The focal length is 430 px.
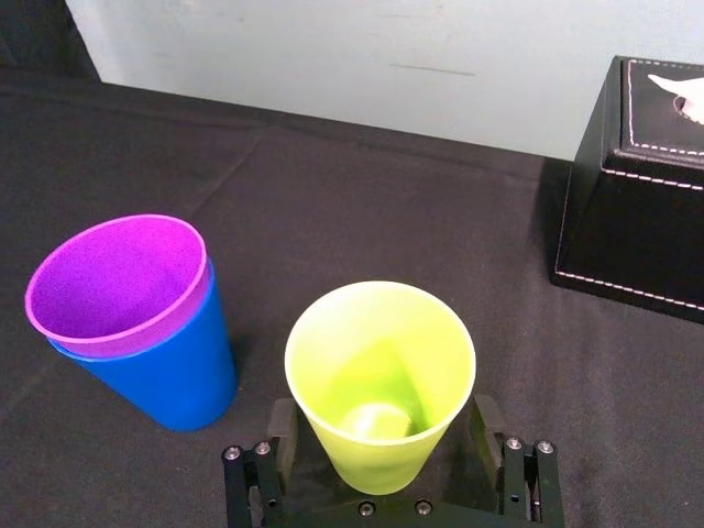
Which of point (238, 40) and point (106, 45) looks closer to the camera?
point (238, 40)

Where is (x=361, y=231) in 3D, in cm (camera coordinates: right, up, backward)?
(0.4, 2.8, -31.3)

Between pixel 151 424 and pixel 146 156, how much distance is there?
0.863ft

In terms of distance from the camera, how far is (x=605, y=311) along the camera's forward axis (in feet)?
0.846

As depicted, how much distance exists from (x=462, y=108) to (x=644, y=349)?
0.485 m

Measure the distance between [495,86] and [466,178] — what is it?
12.58 inches

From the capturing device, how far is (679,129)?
215 mm

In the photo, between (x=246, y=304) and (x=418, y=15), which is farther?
(x=418, y=15)

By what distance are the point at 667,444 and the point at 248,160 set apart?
35.0cm

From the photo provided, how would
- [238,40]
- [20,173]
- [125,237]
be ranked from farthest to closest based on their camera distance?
[238,40] → [20,173] → [125,237]

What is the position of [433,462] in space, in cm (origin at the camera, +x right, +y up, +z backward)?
(3.6, -8.9, -20.1)

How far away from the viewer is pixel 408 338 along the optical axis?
0.178 m

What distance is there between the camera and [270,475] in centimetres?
14.2

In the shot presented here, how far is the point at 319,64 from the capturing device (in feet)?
2.213

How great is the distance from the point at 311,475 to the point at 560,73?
57.2 centimetres

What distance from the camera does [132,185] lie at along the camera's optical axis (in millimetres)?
359

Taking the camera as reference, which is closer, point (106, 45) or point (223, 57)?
point (223, 57)

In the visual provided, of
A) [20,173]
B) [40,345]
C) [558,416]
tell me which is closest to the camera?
[558,416]

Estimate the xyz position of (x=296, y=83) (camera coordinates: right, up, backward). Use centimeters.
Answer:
(-9.9, 31.0, -71.2)

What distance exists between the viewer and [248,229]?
0.318 m

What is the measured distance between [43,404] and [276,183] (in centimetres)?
21.7

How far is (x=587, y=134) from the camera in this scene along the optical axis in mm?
300

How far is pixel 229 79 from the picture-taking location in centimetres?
75.9
